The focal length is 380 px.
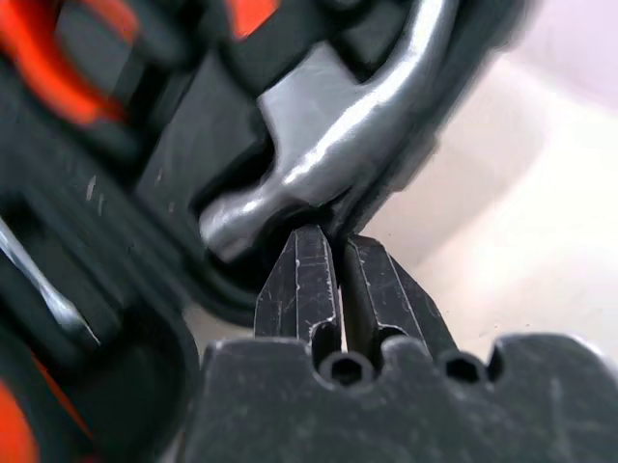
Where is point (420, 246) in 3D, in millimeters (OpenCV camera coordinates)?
(42, 7, 143)

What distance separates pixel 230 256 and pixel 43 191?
0.273ft

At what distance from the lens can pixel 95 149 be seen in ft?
0.421

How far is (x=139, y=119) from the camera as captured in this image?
0.126 metres

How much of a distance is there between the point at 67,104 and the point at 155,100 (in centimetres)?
3.7

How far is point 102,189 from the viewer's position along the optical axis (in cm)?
12.6

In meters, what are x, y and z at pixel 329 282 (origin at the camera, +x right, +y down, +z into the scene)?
(0.004, 0.009, 0.064)

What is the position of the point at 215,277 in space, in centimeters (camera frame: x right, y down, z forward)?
(-2.3, 1.2, 9.4)

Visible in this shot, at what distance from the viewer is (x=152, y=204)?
0.404ft

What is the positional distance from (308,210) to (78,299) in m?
0.088

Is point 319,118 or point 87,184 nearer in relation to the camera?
point 319,118

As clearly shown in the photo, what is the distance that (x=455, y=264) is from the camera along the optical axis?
5.55 inches

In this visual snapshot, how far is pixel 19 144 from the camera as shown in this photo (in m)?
0.133

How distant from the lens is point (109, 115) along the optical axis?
12.7 centimetres

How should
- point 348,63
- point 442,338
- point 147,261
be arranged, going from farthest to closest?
point 147,261 → point 348,63 → point 442,338

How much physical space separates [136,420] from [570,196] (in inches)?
6.54

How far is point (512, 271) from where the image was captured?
0.140 meters

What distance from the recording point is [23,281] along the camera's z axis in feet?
0.405

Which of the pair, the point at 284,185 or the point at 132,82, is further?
the point at 132,82

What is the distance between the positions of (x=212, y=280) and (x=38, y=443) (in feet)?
0.257

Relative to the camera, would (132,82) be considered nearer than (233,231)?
No

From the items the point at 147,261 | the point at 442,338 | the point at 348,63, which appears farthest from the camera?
the point at 147,261

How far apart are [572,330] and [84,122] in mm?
184
